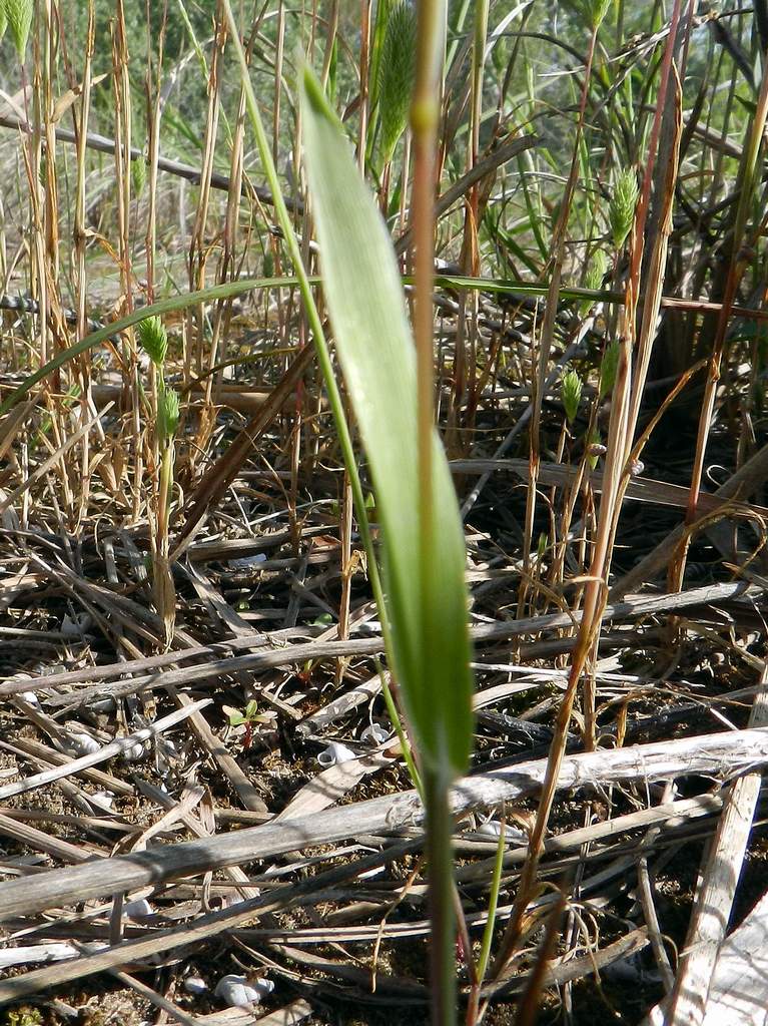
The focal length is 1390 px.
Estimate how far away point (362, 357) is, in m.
0.163
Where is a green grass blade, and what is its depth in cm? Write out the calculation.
Location: (395, 444)
Opposite edges: (307, 70), (457, 773)
Span in the image = √((457 − 307)² + (773 − 70)²) = 719 px
Real span ≈ 8.5 cm
Depth = focal length × real span ÷ span in the image = 1390 × 8.5 ÷ 719 = 16.4 cm
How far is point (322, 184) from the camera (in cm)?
16.4
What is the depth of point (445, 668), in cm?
16.6
